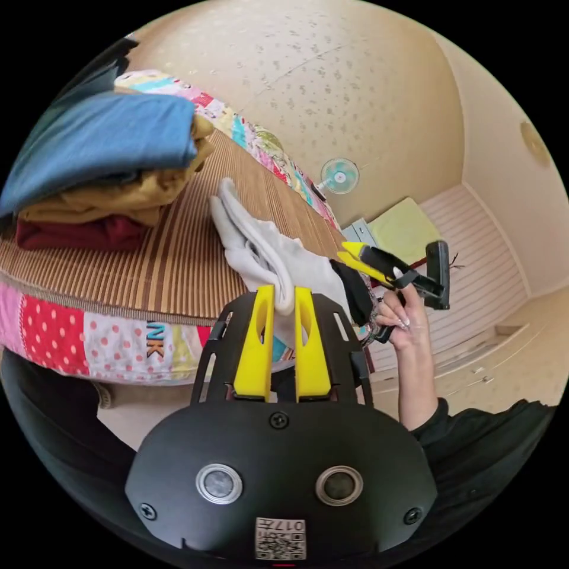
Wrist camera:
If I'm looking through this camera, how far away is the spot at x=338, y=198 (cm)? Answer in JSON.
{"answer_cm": 266.8}

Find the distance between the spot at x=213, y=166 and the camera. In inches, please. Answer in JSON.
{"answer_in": 20.8}

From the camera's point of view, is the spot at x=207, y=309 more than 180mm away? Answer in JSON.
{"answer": true}

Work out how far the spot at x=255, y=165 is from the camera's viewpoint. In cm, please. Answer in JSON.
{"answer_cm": 86.2}

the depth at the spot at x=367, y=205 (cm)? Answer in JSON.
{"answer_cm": 285.0}

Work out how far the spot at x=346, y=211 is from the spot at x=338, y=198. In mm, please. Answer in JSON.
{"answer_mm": 387}

